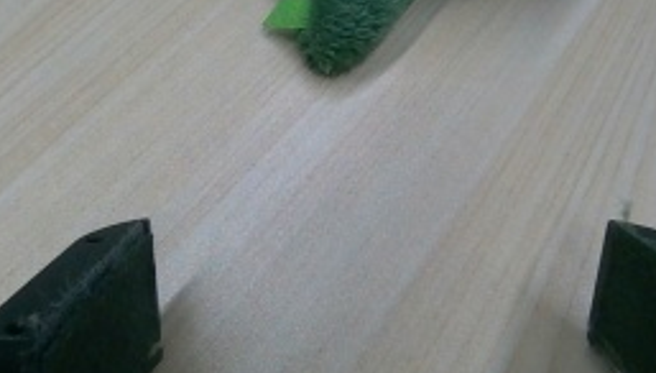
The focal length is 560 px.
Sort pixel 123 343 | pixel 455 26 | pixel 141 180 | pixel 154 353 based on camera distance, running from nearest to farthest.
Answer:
pixel 123 343
pixel 154 353
pixel 141 180
pixel 455 26

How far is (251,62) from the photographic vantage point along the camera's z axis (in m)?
0.14

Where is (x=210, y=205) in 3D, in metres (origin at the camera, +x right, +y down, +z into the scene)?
(-0.025, 0.004, 0.117)

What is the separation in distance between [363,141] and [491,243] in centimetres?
3.6

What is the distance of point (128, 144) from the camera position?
0.12 metres

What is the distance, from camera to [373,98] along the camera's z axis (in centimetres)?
13.1

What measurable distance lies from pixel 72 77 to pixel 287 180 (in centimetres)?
6.0

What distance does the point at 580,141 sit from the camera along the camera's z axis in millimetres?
125

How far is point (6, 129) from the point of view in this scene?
12.6 cm

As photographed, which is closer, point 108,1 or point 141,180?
point 141,180

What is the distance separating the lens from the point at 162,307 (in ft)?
0.35

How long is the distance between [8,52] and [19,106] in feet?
0.06

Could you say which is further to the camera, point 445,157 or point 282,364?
point 445,157

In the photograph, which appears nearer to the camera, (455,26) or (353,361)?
(353,361)

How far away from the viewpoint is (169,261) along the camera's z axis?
0.11 meters

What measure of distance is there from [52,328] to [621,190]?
111 millimetres

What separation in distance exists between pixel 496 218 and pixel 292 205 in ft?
0.14

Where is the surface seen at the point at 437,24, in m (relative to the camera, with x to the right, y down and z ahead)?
(0.028, -0.041, 0.144)

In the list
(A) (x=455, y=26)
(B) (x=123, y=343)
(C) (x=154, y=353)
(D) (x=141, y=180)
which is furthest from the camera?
(A) (x=455, y=26)

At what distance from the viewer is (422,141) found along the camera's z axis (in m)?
0.12

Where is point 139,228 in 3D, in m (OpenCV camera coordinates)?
(-0.029, 0.006, 0.083)

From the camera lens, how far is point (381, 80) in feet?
0.44

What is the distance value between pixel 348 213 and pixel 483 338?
3.6 cm
